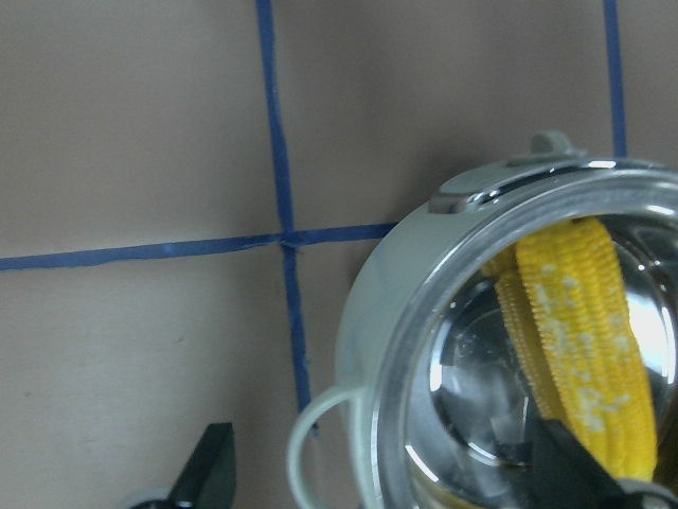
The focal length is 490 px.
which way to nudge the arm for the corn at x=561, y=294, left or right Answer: Right, as far as I can tell.
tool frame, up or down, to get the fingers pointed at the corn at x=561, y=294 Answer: Go up.
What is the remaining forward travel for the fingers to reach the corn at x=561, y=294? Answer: Around 10.5cm to go.
